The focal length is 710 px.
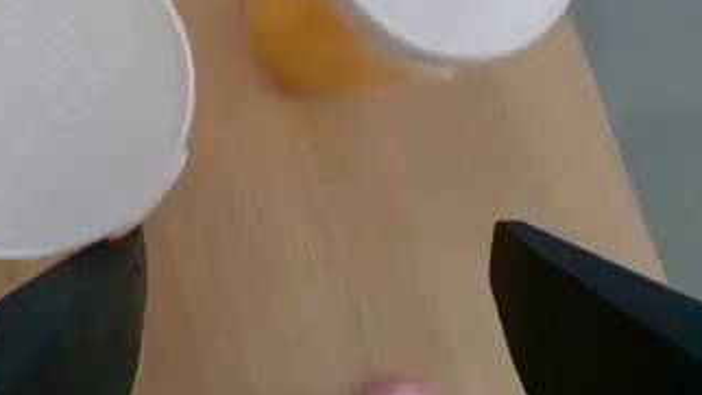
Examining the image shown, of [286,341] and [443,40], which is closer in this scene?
[443,40]

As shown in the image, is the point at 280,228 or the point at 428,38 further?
the point at 280,228

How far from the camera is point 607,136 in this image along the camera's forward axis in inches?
7.42

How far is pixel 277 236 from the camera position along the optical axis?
0.534 feet

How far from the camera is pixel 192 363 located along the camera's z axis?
15.8 cm

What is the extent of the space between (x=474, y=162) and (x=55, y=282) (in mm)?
118

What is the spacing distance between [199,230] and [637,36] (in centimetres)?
137.7

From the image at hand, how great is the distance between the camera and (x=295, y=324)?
16.5cm

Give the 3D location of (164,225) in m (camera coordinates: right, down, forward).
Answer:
(-0.042, 0.006, 0.154)

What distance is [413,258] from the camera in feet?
0.57

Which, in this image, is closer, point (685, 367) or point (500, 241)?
point (685, 367)

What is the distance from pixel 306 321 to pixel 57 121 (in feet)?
0.30

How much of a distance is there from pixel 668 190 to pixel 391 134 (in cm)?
136.8

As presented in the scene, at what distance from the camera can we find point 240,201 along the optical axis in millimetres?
160

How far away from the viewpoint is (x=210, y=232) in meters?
0.16

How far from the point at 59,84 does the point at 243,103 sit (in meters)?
0.07

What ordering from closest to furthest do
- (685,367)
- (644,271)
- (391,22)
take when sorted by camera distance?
1. (685,367)
2. (391,22)
3. (644,271)

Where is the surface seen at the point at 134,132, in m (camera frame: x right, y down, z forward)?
(-0.028, -0.008, 0.089)

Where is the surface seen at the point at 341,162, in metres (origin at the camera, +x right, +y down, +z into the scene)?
(-0.003, -0.008, 0.167)

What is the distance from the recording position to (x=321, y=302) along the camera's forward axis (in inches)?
6.55

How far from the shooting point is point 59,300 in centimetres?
7.6

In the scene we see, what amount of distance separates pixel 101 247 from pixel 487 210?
0.359ft

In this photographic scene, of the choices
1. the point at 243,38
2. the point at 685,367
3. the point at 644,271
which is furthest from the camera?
the point at 644,271
